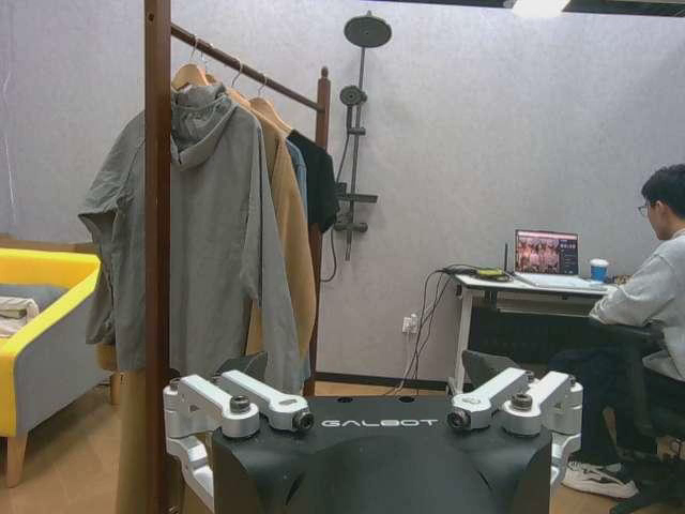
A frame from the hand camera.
### Depth of the surface at (647, 63) from the viewer? (Unit: feet) Round it. Digits only.
7

### Depth of the surface at (549, 120) from the viewer? (Unit: feet) Round it. Digits only.
8

### Depth of the surface at (491, 163) from the viewer? (Unit: feet) Round it. Digits only.
8

### Depth of the surface at (65, 65) from the viewer? (Unit: feet) Round it. Digits only.
8

### Depth of the surface at (186, 139) from the viewer? (Unit: feet) Round it. Digits only.
3

### Depth of the surface at (502, 197) from the viewer? (Unit: feet) Round it. Digits only.
8

### How far from the surface at (491, 163) is the surface at (561, 81)? (Unit: feet) Round it. Digits only.
2

### What's the distance from my viewpoint to the surface at (561, 81)? (Unit: feet) Round it. Digits only.
7

